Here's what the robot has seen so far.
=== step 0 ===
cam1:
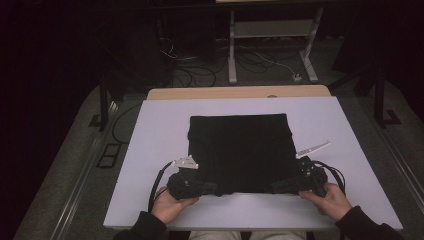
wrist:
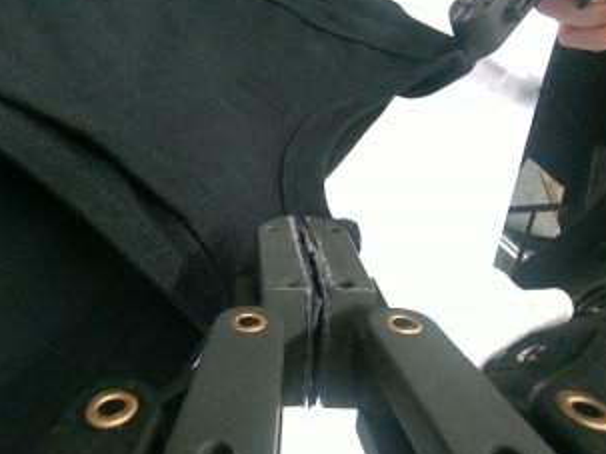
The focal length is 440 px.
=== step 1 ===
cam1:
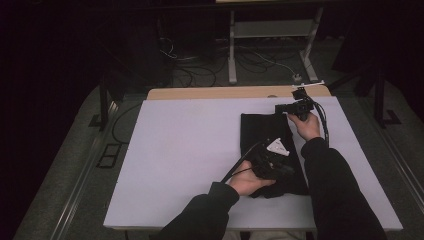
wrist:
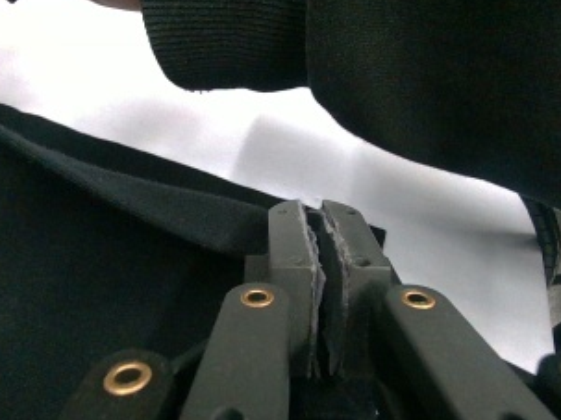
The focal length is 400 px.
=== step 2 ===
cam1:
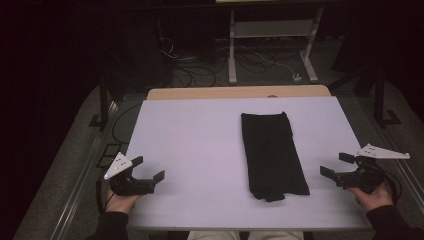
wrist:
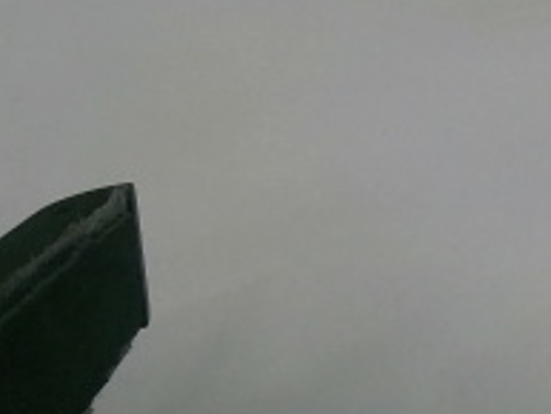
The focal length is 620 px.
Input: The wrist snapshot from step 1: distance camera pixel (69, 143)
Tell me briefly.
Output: 7.3 inches, roughly.
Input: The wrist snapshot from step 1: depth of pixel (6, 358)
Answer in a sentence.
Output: The camera is 5.2 inches from pixel (6, 358).
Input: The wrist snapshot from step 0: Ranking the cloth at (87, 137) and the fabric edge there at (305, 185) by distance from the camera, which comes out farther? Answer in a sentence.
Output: The fabric edge there is the more distant one.
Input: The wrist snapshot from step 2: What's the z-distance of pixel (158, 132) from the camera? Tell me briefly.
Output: Around 9.2 inches.
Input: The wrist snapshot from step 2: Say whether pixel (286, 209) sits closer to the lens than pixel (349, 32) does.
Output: Yes.
